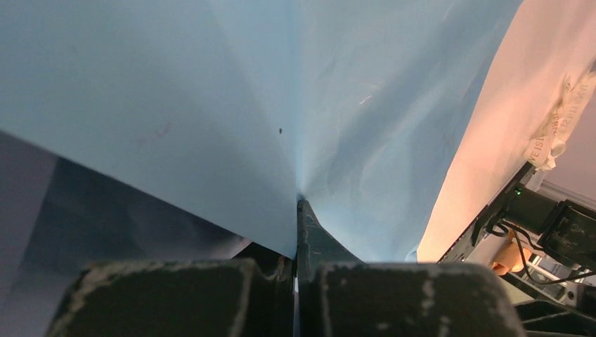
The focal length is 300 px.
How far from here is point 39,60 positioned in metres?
0.068

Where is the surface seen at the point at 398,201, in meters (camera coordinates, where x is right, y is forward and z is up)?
(0.076, 0.233, -0.024)

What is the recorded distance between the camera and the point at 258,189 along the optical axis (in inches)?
5.08

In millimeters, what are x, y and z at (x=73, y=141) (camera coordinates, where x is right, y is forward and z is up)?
(-60, 79, 8)

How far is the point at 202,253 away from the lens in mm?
126

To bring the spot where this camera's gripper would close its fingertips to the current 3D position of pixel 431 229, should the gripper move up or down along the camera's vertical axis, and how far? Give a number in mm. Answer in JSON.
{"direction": "down", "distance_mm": 49}

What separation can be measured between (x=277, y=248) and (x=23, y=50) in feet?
0.250

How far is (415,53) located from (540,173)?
68.2 cm

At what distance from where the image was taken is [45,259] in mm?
87

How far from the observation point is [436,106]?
208 mm

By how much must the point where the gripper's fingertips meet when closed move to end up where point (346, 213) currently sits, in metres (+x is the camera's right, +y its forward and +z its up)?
(0.031, 0.038, -0.010)

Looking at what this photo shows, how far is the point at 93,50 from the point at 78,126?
2.0cm

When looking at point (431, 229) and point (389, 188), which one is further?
point (431, 229)

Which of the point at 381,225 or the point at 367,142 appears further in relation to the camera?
the point at 381,225

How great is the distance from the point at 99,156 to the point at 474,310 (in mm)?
94

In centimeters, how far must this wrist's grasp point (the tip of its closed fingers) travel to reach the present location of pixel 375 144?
6.2

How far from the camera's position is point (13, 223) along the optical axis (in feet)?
0.257

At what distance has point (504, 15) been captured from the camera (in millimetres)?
210

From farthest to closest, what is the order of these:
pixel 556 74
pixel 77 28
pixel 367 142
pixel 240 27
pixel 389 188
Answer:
1. pixel 556 74
2. pixel 389 188
3. pixel 367 142
4. pixel 240 27
5. pixel 77 28

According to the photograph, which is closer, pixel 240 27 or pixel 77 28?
pixel 77 28

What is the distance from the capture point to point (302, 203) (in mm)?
135

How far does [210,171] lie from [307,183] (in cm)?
5.4

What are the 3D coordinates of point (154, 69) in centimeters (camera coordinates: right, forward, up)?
(-4.1, 8.4, 2.8)

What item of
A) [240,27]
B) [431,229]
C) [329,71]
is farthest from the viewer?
[431,229]

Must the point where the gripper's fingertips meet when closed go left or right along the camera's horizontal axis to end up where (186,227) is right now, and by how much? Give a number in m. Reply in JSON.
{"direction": "left", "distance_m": 0.042}

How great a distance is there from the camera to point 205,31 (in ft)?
0.290
